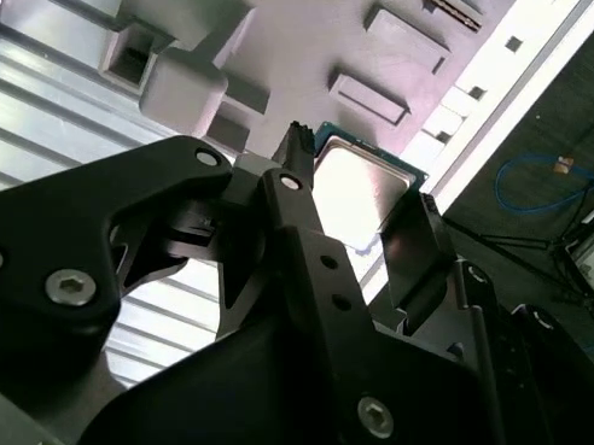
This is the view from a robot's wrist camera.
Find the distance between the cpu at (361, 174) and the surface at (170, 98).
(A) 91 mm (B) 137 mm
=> (A) 91 mm
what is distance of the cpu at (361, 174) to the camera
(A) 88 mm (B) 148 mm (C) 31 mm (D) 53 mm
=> (B) 148 mm
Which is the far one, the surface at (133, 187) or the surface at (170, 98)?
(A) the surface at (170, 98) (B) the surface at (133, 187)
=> (A) the surface at (170, 98)
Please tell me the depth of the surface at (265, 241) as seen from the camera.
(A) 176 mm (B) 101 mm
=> (B) 101 mm
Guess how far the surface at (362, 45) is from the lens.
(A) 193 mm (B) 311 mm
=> (B) 311 mm
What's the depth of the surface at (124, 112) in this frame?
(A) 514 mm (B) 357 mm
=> (B) 357 mm
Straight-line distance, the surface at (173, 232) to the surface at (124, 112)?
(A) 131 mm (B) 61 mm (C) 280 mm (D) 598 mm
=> (C) 280 mm
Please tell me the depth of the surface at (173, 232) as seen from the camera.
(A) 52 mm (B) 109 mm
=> (B) 109 mm
